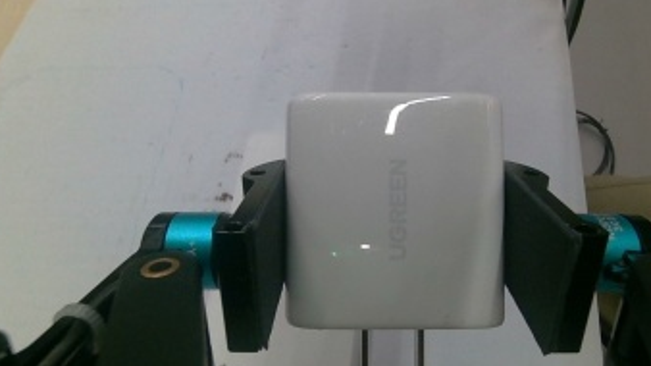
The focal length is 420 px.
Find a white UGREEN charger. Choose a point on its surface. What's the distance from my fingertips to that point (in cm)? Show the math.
Where the fingertips would meet: at (388, 216), depth ≈ 11.4 cm
White UGREEN charger: at (395, 155), depth ≈ 9.1 cm
Forward = object depth - fingertip depth = 9.1 - 11.4 = -2.3 cm
Right of the fingertips ≈ 0.0 cm
Down from the fingertips ≈ -1.5 cm
Total distance = √(forward² + right² + down²) = √((-2.3)² + 0.0² + (-1.5)²) = 2.7 cm
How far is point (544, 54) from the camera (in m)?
0.31
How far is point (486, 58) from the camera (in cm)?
31.4
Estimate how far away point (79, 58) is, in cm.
37.6
